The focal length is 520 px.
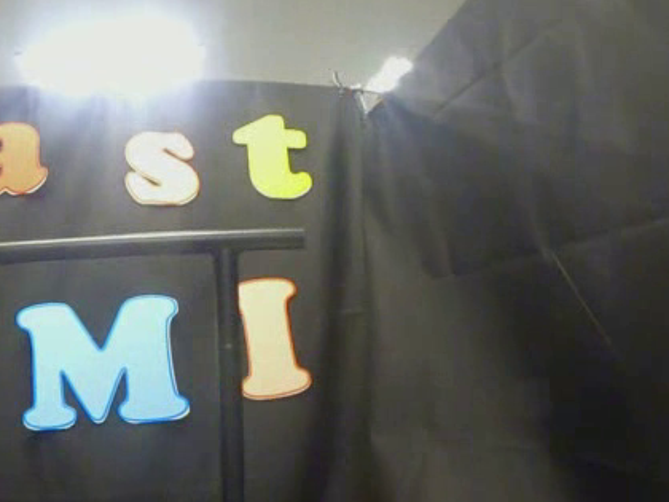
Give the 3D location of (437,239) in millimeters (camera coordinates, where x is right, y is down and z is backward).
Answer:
(218, -29, -1062)

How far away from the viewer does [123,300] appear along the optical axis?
1.069 m

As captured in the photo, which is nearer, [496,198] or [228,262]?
[228,262]

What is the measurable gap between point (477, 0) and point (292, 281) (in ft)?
2.713

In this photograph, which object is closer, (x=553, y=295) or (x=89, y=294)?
(x=553, y=295)

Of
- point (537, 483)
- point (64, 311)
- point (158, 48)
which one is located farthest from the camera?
point (158, 48)

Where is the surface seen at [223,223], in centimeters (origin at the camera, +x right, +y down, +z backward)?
(-26.7, -7.6, -122.6)

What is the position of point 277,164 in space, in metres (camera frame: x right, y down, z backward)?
(-0.140, -0.257, -1.330)

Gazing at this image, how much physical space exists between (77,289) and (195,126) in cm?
59.7

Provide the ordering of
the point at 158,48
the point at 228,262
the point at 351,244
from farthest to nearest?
the point at 158,48, the point at 351,244, the point at 228,262

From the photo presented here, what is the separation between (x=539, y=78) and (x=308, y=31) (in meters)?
2.832

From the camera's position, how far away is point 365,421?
3.586ft

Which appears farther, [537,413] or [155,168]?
[155,168]

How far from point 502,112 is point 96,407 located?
1044 millimetres

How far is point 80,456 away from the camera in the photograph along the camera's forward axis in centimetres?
90.6

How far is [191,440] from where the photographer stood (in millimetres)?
1010

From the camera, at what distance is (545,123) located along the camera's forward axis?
74.5 cm

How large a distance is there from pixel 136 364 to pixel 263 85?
3.186ft

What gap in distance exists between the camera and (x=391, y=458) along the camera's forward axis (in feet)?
3.139

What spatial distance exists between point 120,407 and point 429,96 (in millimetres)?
1029

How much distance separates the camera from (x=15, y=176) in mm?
1111

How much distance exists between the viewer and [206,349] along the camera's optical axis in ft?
3.580

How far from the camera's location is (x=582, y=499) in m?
0.617
